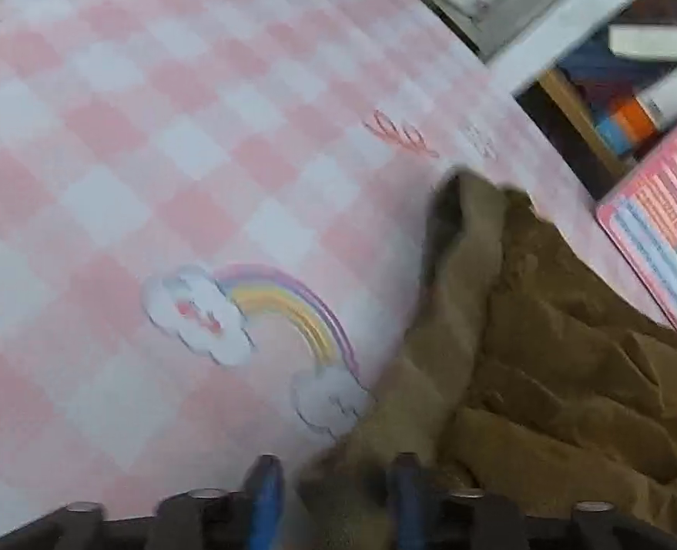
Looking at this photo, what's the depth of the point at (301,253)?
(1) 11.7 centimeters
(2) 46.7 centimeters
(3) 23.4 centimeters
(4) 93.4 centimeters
(3) 23.4 centimeters
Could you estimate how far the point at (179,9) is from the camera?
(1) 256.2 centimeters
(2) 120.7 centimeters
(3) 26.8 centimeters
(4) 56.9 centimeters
(3) 26.8 centimeters
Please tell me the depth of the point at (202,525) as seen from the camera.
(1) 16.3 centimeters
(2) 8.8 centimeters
(2) 8.8 centimeters
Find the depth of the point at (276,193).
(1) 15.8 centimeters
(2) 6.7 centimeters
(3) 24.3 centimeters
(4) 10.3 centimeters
(3) 24.3 centimeters
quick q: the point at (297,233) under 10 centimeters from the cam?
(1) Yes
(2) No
(2) No
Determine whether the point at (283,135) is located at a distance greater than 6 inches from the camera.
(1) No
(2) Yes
(2) Yes
